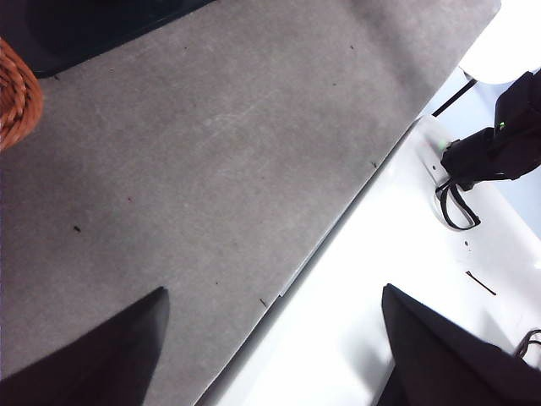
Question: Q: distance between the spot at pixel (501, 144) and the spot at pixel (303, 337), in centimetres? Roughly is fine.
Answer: Roughly 31 centimetres in a straight line.

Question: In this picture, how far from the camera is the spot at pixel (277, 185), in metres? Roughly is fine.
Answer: Roughly 0.38 metres.

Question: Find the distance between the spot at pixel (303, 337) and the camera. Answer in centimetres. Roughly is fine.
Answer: About 34 centimetres from the camera.

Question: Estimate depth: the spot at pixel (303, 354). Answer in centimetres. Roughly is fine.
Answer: It's about 34 centimetres away.

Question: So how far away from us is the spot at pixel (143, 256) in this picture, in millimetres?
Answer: I'd estimate 295 millimetres.

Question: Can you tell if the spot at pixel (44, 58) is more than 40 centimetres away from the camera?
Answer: No

